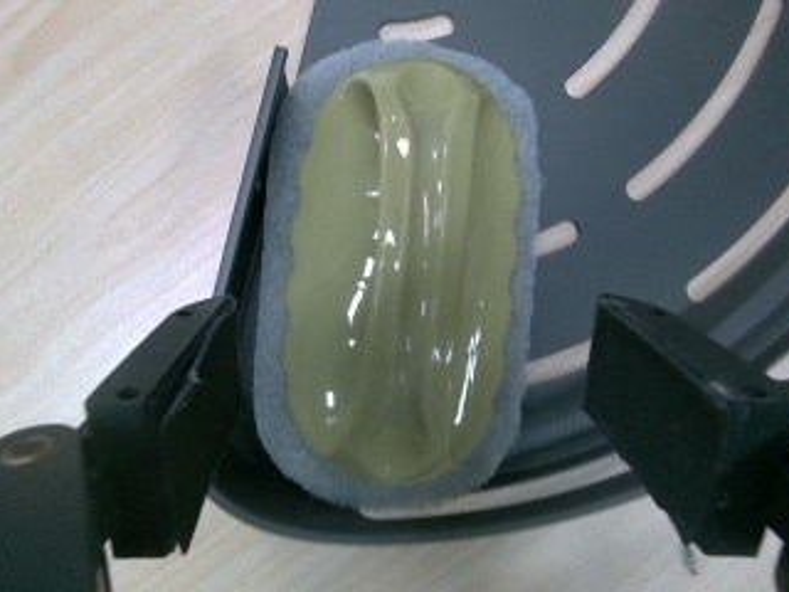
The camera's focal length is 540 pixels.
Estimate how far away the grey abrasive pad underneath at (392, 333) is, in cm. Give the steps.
Physical size ≈ 13.2 cm
Endpoints: (379, 506), (415, 41)
Size in the image = √((415 − 379)² + (506 − 41)²) = 466 px
Depth = focal length × physical size ÷ size in the image = 540 × 13.2 ÷ 466 = 15.3 cm
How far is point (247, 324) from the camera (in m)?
0.173
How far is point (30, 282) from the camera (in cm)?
17.4
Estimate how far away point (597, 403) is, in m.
0.097
